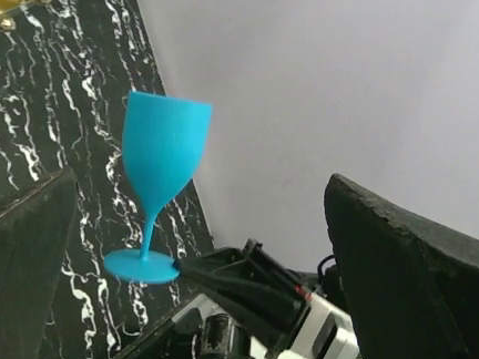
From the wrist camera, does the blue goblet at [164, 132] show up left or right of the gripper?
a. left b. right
a. left
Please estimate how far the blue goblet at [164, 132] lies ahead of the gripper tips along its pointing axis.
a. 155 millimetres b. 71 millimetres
a. 155 millimetres
